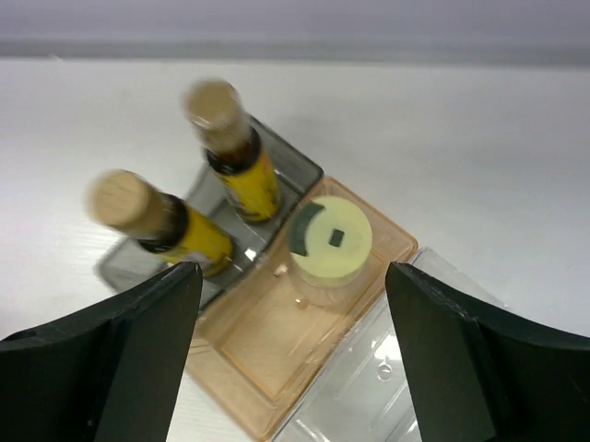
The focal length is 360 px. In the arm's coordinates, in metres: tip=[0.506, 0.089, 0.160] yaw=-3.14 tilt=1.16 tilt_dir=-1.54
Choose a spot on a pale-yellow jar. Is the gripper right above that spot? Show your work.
Pale-yellow jar: at (331, 241)
Going straight down, the gripper lands at: (307, 300)
Offset right in the image ≈ 0.017 m
Offset up in the image ≈ 0.023 m
Image right, in the arm's axes = (cos(yaw), sin(yaw)) = (cos(-3.14), sin(-3.14)) = (-1.000, -0.002)
Image up, in the arm's axes = (-sin(yaw), cos(yaw)) = (0.002, -1.000)
Move = offset right × image right + offset up × image up = 0.017 × (-1.000, -0.002) + 0.023 × (0.002, -1.000) = (-0.017, -0.023) m
Goal = tip + move = (0.506, 0.089) + (-0.017, -0.023) = (0.489, 0.066) m
Distance to move = √((-0.017)² + (-0.023)²) = 0.029 m
Lined up (within 0.02 m)? 0.029 ≥ 0.02, so no
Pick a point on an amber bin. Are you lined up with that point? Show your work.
Amber bin: at (267, 368)
Going straight down, the gripper lands at: (307, 300)
Offset right in the image ≈ -0.033 m
Offset up in the image ≈ -0.050 m
Image right, in the arm's axes = (cos(yaw), sin(yaw)) = (cos(-3.14), sin(-3.14)) = (-1.000, -0.002)
Image up, in the arm's axes = (-sin(yaw), cos(yaw)) = (0.002, -1.000)
Move = offset right × image right + offset up × image up = -0.033 × (-1.000, -0.002) + (-0.050) × (0.002, -1.000) = (0.033, 0.050) m
Goal = tip + move = (0.506, 0.089) + (0.033, 0.050) = (0.539, 0.139) m
Distance to move = √(0.033² + 0.050²) = 0.060 m
Lined up (within 0.02 m)? 0.060 ≥ 0.02, so no
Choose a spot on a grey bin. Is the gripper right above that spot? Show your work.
Grey bin: at (300, 170)
Going straight down, the gripper lands at: (307, 300)
Offset right in the image ≈ -0.003 m
Offset up in the image ≈ 0.090 m
Image right, in the arm's axes = (cos(yaw), sin(yaw)) = (cos(-3.14), sin(-3.14)) = (-1.000, -0.002)
Image up, in the arm's axes = (-sin(yaw), cos(yaw)) = (0.002, -1.000)
Move = offset right × image right + offset up × image up = -0.003 × (-1.000, -0.002) + 0.090 × (0.002, -1.000) = (0.003, -0.090) m
Goal = tip + move = (0.506, 0.089) + (0.003, -0.090) = (0.509, -0.001) m
Distance to move = √(0.003² + (-0.090)²) = 0.090 m
Lined up (within 0.02 m)? 0.090 ≥ 0.02, so no
